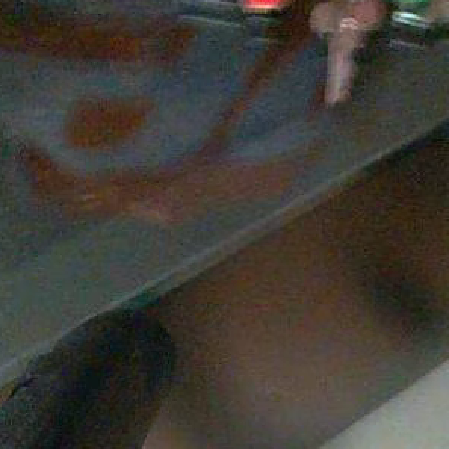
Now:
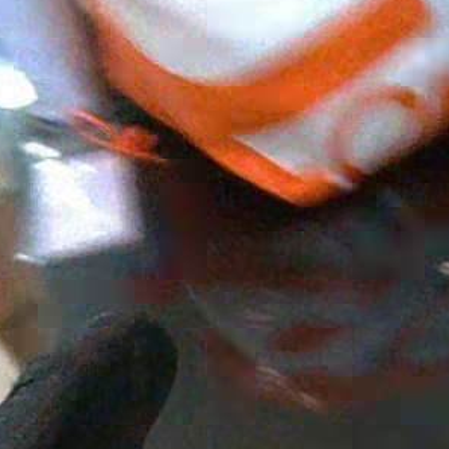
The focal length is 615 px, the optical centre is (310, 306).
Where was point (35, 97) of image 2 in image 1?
out of view
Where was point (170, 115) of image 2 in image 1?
out of view
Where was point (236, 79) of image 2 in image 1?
out of view
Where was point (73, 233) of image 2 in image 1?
out of view
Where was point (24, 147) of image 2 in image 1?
out of view
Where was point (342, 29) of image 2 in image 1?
out of view
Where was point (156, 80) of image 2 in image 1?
out of view
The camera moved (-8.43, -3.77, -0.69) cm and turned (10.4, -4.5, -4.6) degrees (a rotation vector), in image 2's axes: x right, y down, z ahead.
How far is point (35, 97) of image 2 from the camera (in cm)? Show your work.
Same point in image 1: out of view, so can't triangulate
Estimated depth ≈ 39.0 cm
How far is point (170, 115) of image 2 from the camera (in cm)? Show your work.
Same point in image 1: out of view, so can't triangulate
Estimated depth ≈ 32.2 cm
